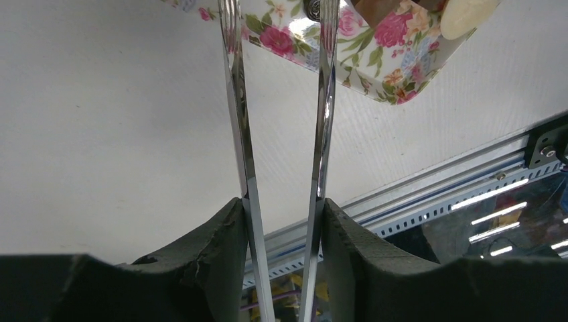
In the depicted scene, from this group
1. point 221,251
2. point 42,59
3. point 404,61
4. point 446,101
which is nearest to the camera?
point 221,251

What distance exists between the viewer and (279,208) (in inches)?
13.10

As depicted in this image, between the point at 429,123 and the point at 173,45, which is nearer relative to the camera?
the point at 173,45

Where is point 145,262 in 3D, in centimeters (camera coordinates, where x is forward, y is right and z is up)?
(6.4, -3.2, -2.2)

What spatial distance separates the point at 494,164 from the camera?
35.1 centimetres

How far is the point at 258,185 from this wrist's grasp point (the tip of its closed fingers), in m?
0.150

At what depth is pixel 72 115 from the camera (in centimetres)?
20.8

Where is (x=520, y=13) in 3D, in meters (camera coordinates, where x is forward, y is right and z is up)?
(0.215, 0.174, 0.113)

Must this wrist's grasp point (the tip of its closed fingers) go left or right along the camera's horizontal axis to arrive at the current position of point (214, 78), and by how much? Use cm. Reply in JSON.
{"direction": "left", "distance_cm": 5.1}

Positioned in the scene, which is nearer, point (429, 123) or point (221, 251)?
point (221, 251)

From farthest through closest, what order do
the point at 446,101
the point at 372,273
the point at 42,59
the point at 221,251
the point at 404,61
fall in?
1. the point at 446,101
2. the point at 404,61
3. the point at 42,59
4. the point at 221,251
5. the point at 372,273

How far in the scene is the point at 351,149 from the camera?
28.5cm

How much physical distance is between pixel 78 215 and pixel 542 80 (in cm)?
45.9

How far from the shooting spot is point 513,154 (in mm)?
346

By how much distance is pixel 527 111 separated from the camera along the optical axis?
0.961 feet

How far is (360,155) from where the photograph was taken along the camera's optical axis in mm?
294

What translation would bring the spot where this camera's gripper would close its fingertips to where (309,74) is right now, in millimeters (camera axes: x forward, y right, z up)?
(70, 18, 86)

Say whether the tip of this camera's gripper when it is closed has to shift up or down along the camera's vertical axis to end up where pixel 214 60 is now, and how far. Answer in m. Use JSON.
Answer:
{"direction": "up", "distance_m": 0.089}

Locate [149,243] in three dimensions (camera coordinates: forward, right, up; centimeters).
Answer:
(33.5, -16.0, -9.2)

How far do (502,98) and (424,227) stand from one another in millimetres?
219

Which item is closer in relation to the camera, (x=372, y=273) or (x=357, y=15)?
(x=372, y=273)

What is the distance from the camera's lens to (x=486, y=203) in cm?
41.2

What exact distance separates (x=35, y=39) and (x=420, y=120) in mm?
297

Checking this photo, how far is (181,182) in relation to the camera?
0.275 metres

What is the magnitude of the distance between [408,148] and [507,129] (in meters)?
0.111

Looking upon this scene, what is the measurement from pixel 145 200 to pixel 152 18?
175mm

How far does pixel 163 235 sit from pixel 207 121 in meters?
0.167
